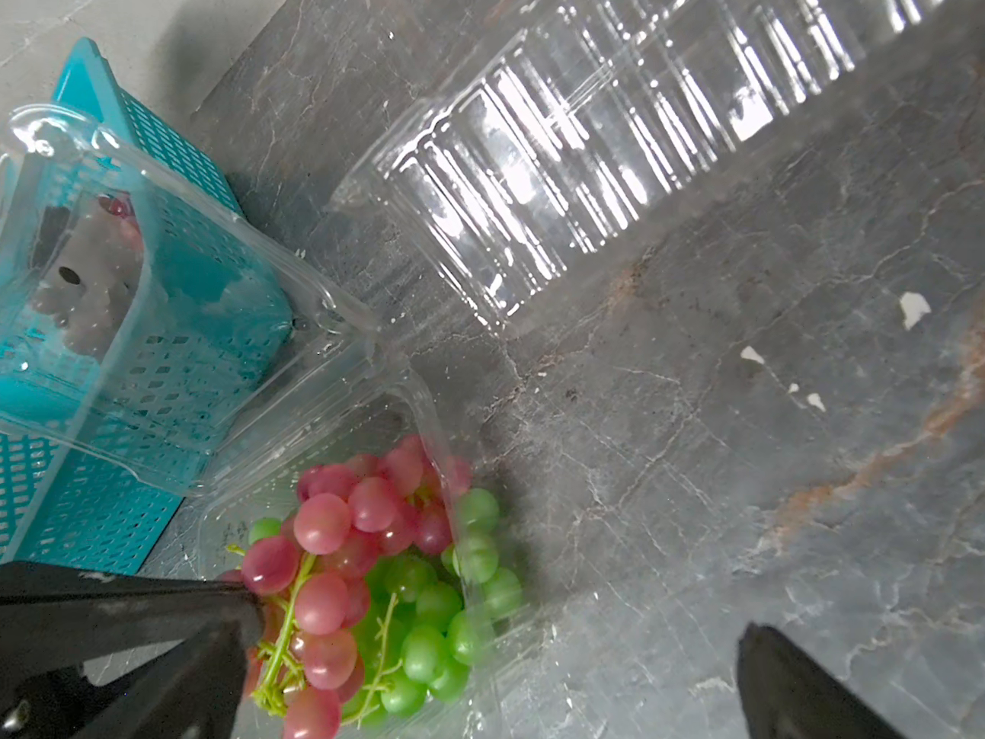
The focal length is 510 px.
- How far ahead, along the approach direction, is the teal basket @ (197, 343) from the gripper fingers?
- About 204 mm.
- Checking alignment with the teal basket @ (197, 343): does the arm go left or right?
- left
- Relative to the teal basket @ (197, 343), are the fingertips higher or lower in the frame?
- Lower.
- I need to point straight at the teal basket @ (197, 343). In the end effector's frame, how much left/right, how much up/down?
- Left by 176 mm, down by 39 mm.
